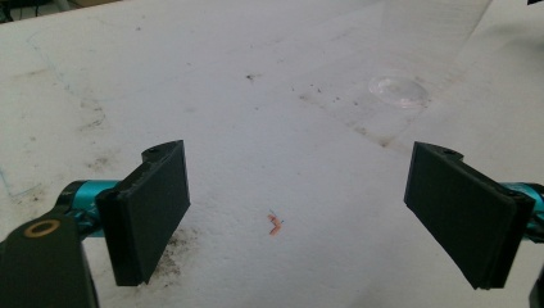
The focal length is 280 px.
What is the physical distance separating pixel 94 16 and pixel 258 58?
0.233 m

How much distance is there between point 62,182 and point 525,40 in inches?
19.18

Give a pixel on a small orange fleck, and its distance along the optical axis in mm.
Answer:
(276, 225), 133 mm

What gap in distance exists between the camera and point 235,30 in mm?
322

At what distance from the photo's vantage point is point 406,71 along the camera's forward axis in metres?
0.261

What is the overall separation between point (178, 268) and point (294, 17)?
13.57 inches

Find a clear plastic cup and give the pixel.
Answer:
(399, 90)

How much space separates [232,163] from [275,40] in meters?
0.192

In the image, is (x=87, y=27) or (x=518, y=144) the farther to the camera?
(x=87, y=27)

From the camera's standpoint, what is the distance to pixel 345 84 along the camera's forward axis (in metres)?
0.236

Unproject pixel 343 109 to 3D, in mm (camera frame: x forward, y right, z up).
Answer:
(208, 54, 33)

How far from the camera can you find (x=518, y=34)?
35.6 centimetres

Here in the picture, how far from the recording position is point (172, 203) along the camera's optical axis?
0.092m

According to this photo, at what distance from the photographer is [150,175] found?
0.257ft

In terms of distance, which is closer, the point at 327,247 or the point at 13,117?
the point at 327,247

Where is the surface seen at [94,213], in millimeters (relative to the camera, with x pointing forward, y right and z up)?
(73, -47, -16)

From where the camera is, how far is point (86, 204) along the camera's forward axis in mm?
75

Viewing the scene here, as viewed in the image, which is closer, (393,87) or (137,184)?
(137,184)

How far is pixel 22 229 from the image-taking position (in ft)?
0.207
